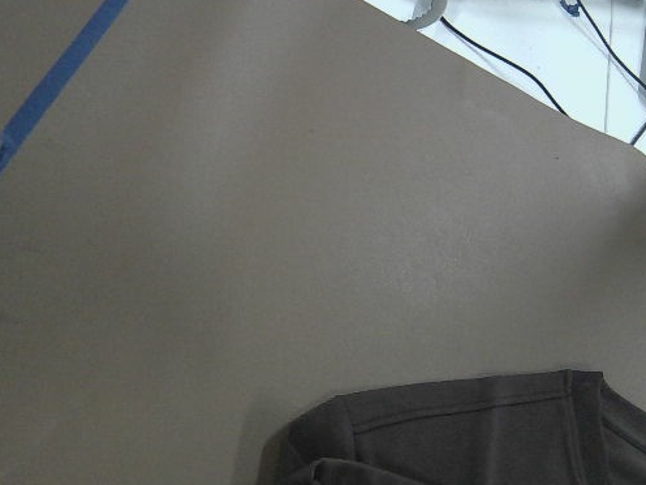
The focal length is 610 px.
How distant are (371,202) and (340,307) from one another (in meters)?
0.064

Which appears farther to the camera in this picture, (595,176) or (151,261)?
(595,176)

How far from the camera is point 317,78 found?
0.346 metres

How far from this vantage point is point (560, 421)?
315 mm

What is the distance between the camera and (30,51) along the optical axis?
0.941 ft

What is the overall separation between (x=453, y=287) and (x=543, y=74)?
366 millimetres

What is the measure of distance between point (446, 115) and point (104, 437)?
10.29 inches

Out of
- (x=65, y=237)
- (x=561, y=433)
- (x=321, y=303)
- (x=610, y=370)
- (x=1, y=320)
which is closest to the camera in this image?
(x=1, y=320)

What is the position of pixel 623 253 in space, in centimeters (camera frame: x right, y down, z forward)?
(19.0, 0.7, 38.2)

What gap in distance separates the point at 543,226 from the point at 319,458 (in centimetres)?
19.9

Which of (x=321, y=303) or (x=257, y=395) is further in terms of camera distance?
(x=321, y=303)

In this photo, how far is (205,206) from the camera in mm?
289

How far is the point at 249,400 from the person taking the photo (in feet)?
0.855

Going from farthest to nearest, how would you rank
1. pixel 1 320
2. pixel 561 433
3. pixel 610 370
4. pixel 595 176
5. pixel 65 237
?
pixel 595 176 → pixel 610 370 → pixel 561 433 → pixel 65 237 → pixel 1 320

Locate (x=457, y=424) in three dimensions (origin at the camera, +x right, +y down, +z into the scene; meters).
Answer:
(0.065, 0.087, 0.292)

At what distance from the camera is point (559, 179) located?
0.389 meters

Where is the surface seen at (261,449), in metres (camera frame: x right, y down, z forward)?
(-0.026, 0.086, 0.255)

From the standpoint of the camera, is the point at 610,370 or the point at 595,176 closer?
the point at 610,370

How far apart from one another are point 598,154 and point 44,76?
0.345m

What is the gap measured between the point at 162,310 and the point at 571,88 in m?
0.505

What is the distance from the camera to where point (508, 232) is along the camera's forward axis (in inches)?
13.93

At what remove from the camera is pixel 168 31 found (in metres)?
0.320

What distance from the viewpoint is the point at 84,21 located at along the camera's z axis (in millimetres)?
304
